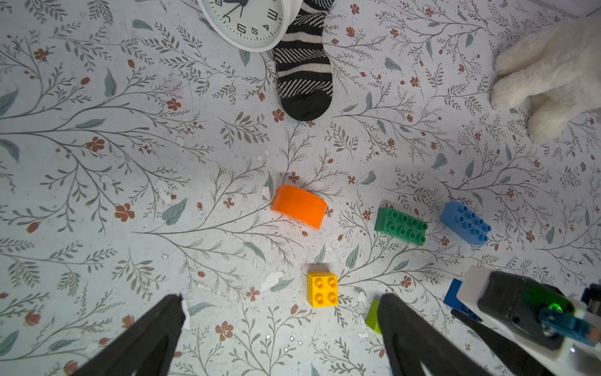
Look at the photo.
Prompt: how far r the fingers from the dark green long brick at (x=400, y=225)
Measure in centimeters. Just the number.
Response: 24.2

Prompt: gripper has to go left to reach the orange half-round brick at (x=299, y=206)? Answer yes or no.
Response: No

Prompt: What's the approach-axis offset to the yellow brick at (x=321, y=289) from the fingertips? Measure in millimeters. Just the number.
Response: 105

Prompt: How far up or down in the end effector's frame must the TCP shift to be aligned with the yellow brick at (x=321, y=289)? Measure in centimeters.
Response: 12.3 down

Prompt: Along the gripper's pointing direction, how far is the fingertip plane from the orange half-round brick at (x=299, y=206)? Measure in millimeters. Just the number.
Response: 136

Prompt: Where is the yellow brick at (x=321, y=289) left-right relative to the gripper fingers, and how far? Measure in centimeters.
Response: 4.1 right

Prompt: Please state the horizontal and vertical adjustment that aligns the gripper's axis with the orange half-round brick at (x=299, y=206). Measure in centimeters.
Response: 1.5 right, then 3.5 down

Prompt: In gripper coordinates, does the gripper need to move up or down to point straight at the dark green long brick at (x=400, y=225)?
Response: down

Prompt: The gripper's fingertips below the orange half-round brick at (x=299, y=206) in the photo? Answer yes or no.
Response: Yes

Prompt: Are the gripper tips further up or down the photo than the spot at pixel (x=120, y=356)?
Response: Up

